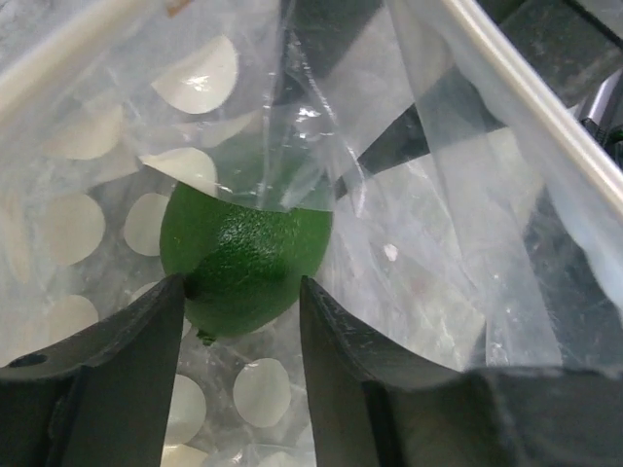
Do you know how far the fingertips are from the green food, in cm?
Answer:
1.3 centimeters
